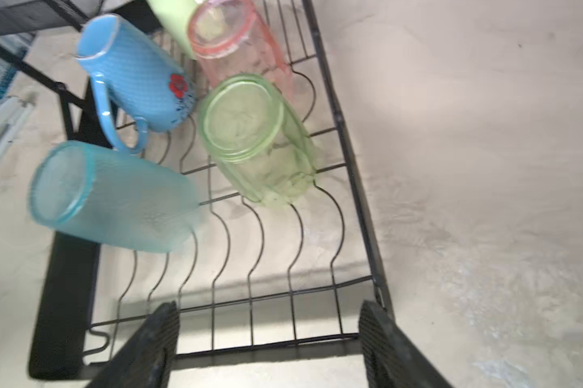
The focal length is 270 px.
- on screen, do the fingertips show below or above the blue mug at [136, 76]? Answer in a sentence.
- The fingertips appear below the blue mug at [136, 76] in the shot.
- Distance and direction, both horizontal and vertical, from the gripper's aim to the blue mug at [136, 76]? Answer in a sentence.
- The sideways and vertical offset from the gripper's axis to the blue mug at [136, 76] is 13.2 cm left and 4.3 cm up.
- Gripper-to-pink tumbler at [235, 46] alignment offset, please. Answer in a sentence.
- For a straight-on approach to the pink tumbler at [235, 46], shift the end effector 2.8 cm left and 7.1 cm up.
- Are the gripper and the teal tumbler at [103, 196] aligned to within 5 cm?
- No.
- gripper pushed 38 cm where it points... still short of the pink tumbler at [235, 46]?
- No.
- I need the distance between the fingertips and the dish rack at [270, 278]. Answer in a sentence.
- The distance from the fingertips to the dish rack at [270, 278] is 16.4 cm.
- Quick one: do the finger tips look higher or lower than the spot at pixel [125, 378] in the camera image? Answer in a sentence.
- The finger tips are higher in the camera image.
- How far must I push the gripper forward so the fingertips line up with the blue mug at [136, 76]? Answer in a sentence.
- The forward offset of the blue mug at [136, 76] from the gripper's fingertips along the tool axis is 21.4 cm.
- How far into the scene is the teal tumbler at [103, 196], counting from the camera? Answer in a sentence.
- Relative to the camera, the teal tumbler at [103, 196] sits at a depth of 19.8 cm.
